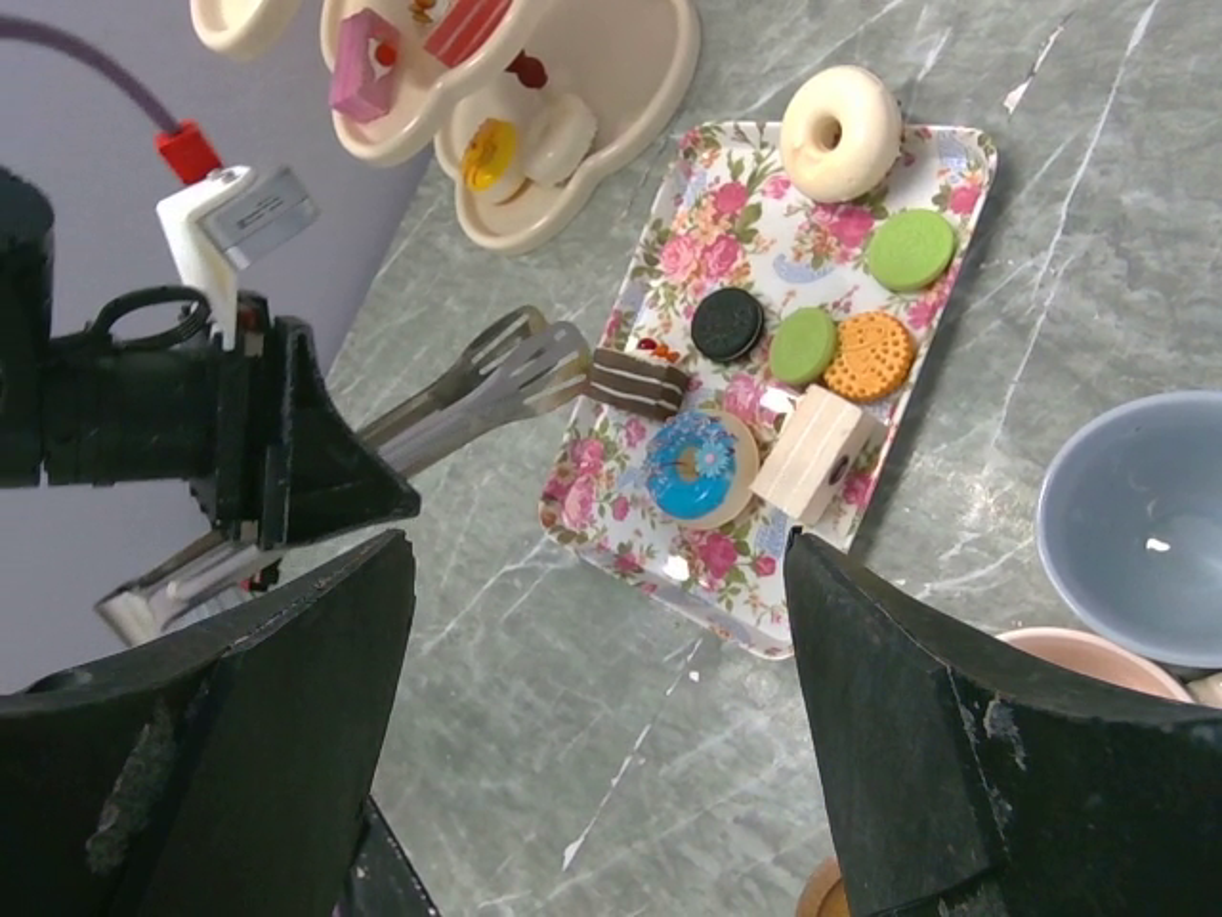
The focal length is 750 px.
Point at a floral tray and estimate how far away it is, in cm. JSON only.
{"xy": [732, 224], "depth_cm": 48.1}
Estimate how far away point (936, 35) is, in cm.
42.5
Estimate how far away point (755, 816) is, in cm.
39.3
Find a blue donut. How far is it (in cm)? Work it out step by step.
Pixel: (694, 438)
Opposite edges: (691, 411), (691, 518)
Span in the image = 518 - 411 = 107 px
True span ~ 6.1 cm
Distance from the camera = focal length * true span / span in the image = 750 * 6.1 / 107 = 42.8 cm
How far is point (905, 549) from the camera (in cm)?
37.6
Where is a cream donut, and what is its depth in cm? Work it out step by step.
Pixel: (842, 125)
Opposite edges: (841, 67), (841, 201)
Span in the image = 201 - 67 = 134 px
True span ~ 6.8 cm
Distance from the camera = focal length * true span / span in the image = 750 * 6.8 / 134 = 38.1 cm
